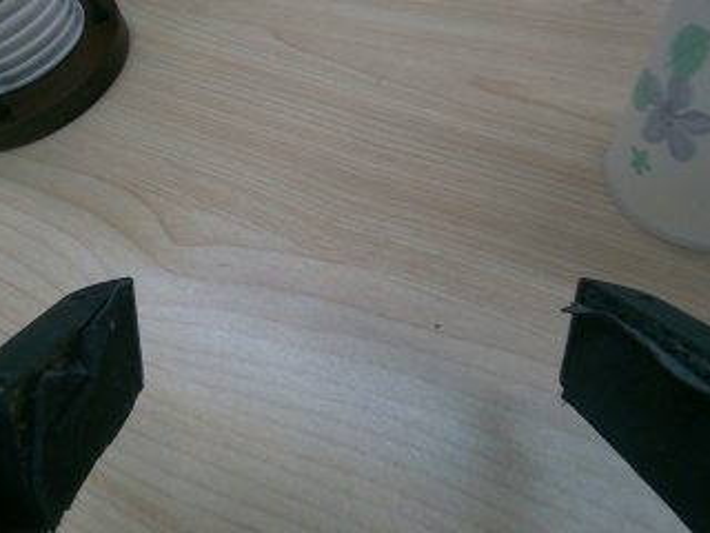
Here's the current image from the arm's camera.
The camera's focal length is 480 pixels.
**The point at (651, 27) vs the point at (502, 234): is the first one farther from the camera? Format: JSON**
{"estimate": true}

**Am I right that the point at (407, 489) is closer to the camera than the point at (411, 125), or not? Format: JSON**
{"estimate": true}

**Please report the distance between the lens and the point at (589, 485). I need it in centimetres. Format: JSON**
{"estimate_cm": 13}

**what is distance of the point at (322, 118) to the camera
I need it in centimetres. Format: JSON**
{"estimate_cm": 19}

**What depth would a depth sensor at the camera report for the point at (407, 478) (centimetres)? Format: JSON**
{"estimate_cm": 13}

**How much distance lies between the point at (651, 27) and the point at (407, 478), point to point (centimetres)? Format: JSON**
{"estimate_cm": 20}

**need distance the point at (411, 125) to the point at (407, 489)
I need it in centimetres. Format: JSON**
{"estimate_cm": 13}

